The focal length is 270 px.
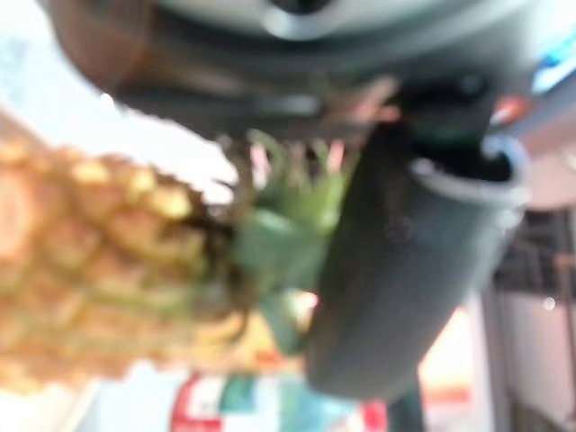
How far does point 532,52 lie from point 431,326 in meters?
0.053

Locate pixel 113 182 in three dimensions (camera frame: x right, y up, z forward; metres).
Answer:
(-0.051, 0.012, 0.075)

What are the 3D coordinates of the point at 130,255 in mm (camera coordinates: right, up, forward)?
(-46, -8, 74)

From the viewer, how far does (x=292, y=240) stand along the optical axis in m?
0.078

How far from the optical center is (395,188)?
0.165ft

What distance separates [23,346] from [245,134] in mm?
87

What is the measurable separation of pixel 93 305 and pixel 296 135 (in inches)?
2.82

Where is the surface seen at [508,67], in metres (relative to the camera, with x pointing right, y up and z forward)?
(0.034, 0.026, 0.045)

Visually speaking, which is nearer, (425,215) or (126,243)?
(425,215)

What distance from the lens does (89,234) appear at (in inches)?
2.87

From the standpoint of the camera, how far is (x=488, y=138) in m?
0.054

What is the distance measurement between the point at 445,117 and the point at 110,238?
8.5cm

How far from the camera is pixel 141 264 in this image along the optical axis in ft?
0.246

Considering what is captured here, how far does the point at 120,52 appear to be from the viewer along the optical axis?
1.77 inches

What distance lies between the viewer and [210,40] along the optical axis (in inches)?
1.64

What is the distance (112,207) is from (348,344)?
7.2 cm

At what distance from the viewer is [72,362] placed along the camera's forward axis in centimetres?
8.4

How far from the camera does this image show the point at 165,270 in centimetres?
7.6

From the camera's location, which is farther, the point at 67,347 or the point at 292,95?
the point at 67,347

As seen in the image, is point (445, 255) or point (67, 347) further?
point (67, 347)

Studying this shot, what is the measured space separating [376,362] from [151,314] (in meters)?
0.064
